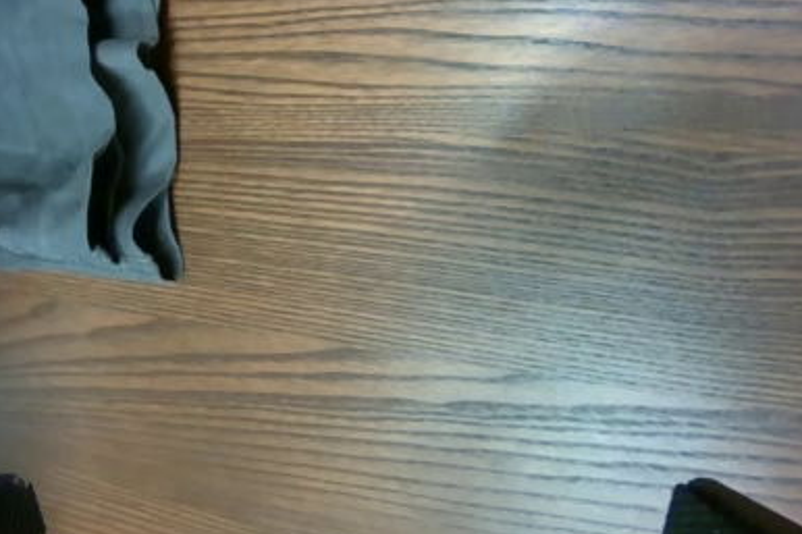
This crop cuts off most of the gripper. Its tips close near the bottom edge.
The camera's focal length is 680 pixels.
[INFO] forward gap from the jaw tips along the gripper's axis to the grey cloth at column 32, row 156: 9.6 in
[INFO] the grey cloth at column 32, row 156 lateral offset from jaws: left 6.1 in
